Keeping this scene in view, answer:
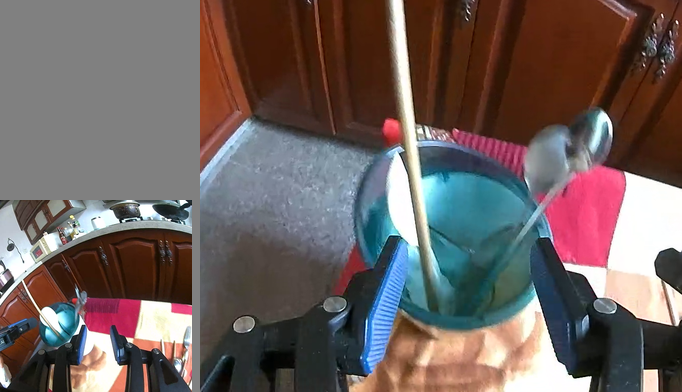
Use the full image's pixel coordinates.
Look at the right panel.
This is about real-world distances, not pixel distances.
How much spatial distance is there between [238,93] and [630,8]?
120.5 cm

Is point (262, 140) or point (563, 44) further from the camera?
point (262, 140)

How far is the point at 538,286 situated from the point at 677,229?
32.0 cm

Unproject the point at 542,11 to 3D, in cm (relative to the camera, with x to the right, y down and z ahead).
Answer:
(19.9, -36.8, 53.5)

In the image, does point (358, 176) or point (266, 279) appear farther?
point (358, 176)

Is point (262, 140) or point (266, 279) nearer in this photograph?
point (266, 279)

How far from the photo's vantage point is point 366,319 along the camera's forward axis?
3.06 inches

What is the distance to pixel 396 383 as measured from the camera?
236mm

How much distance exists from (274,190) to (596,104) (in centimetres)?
98.5

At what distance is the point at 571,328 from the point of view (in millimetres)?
72

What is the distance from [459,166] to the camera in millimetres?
226

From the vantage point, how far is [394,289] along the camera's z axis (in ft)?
0.337

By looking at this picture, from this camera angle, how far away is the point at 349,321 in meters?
0.079

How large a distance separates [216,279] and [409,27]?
2.893ft

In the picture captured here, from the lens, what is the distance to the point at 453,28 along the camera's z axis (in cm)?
62.2

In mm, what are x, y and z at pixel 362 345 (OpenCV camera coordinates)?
(-20, 37, 71)

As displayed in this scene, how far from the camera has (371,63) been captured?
75.5 cm
